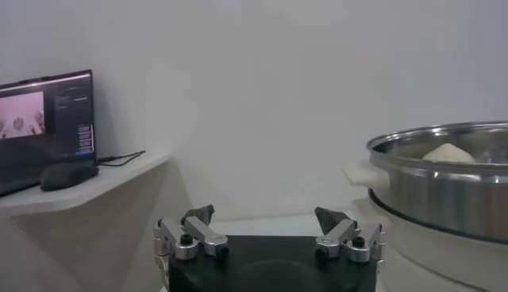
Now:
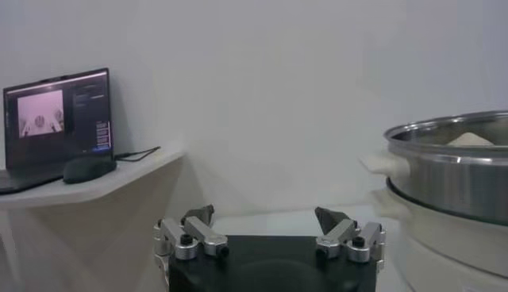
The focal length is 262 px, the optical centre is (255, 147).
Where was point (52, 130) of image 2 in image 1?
[32, 133]
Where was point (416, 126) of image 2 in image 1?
[398, 136]
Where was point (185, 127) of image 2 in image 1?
[171, 131]
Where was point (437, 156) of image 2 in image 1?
[415, 170]
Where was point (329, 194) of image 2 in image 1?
[315, 200]
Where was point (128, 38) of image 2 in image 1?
[113, 40]
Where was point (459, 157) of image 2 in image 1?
[436, 172]
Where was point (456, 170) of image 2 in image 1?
[434, 184]
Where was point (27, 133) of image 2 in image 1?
[5, 136]
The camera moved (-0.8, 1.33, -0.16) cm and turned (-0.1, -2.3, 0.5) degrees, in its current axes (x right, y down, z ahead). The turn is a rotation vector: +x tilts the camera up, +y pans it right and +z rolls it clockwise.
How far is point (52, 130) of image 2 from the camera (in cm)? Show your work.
Match in image 1: (32, 133)
Lens distortion: small
Corrected for the turn = (32, 133) rotated by (0.1, 2.3, -0.5) degrees = (49, 135)
Parallax in y = 135 - 130 = 5 px, too small to triangulate
Depth by eye ≈ 75.2 cm
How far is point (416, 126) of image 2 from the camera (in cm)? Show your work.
Match in image 1: (398, 136)
Lens distortion: small
Corrected for the turn = (398, 136) rotated by (0.1, 2.3, -0.5) degrees = (412, 134)
Parallax in y = 134 - 126 = 8 px, too small to triangulate
Depth by eye ≈ 41.8 cm
